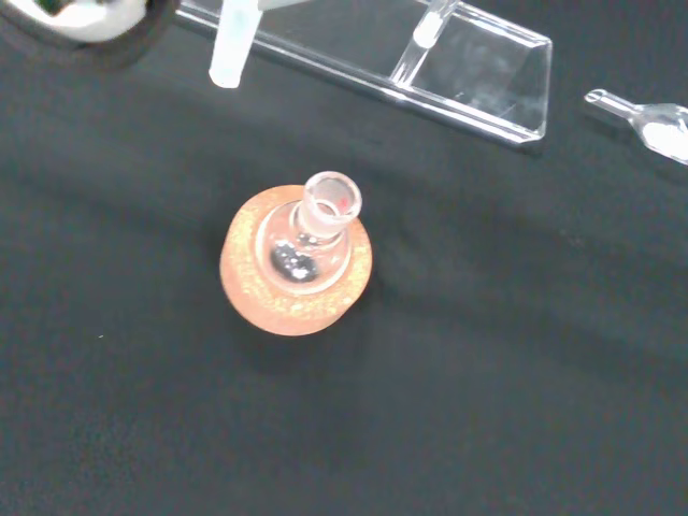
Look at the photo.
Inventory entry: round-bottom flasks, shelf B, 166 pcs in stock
In this picture, how far from the camera is the spot at pixel (26,278)?
roughly 12.9 in

How far back from the lens is the spot at pixel (501,130)?
roughly 18.0 in

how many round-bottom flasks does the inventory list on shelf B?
The inventory lists 166 pcs on shelf B.

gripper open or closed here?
I can't tell, since no gripper jaws are clearly visible in the photo.

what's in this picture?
A small glass flask rests on a round ring-shaped stand on a work surface, with a clear plastic piece and other labware along the top and right edges.

Can you tell how far the flask at (314,228) is from the camera?
roughly 11.8 in

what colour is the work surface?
Black or very dark grey

